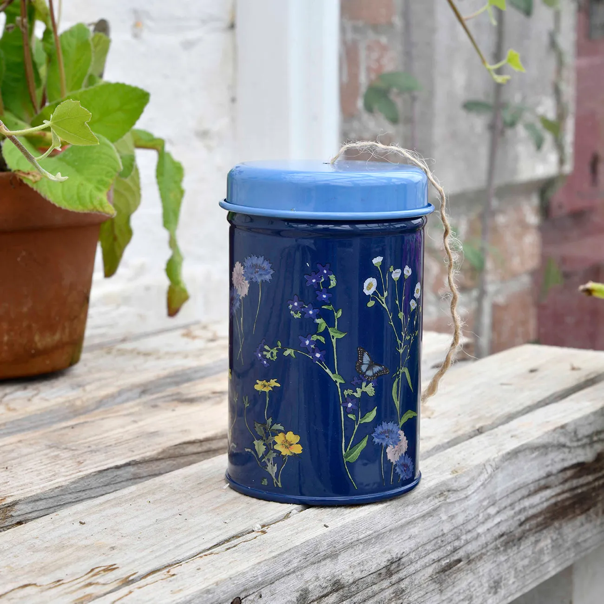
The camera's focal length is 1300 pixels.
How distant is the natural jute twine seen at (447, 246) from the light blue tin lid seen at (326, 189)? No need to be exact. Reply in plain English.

Measured point to point, the light blue tin lid seen at (326, 189) and the natural jute twine seen at (447, 246) are 55 mm apart.

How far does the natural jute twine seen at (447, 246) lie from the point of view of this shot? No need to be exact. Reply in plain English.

By my estimate, the natural jute twine seen at (447, 246) is 468 mm from the camera.

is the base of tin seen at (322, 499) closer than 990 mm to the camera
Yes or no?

Yes

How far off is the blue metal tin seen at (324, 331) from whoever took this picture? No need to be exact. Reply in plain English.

From the viewpoint of this photo, the blue metal tin seen at (324, 331) is 451 mm away.

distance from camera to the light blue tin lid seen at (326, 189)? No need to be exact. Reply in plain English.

The light blue tin lid seen at (326, 189) lies at roughly 440 mm from the camera.

